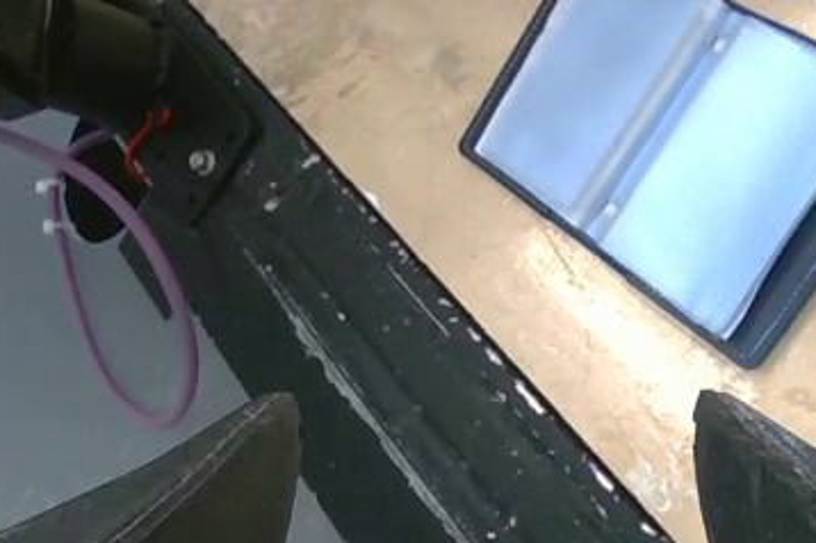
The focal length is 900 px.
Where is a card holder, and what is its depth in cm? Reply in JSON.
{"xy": [732, 199], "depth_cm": 30.2}
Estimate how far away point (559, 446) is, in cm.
34.2
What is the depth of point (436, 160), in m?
0.393
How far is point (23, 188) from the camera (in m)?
0.571
